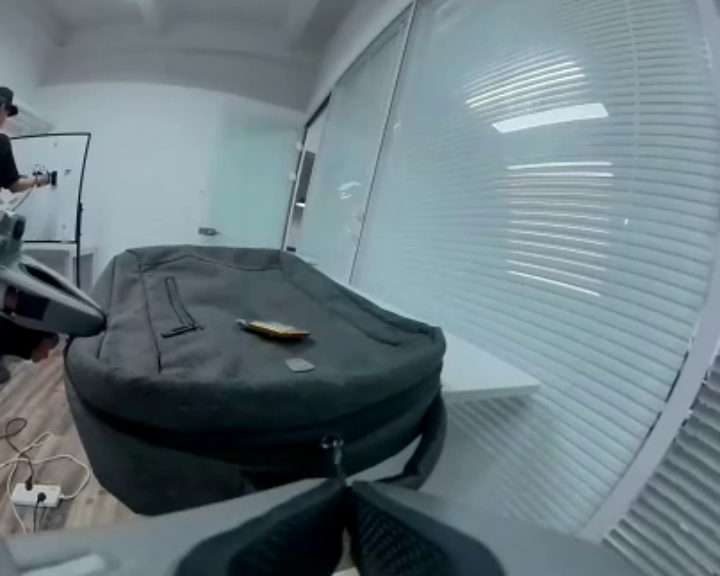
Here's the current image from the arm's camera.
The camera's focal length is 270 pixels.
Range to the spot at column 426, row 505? It's roughly 67 millimeters from the lens.
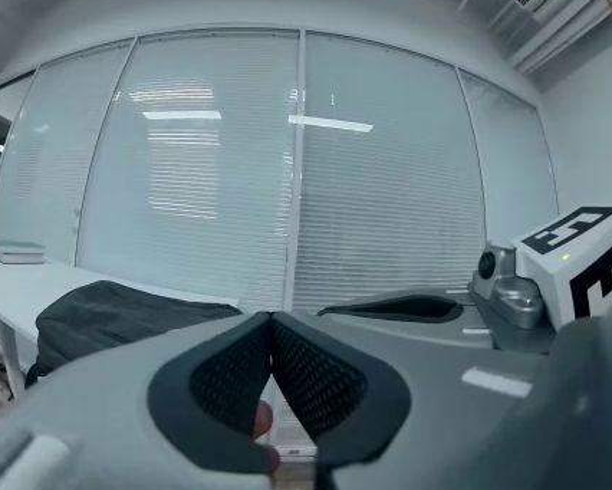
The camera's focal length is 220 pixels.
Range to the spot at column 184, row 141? It's roughly 863 millimeters from the lens.
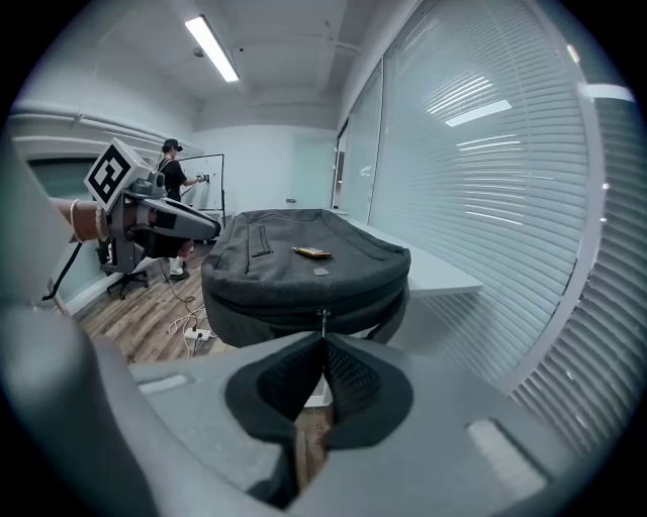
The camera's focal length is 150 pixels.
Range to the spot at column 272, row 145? It's roughly 2488 millimeters from the lens.
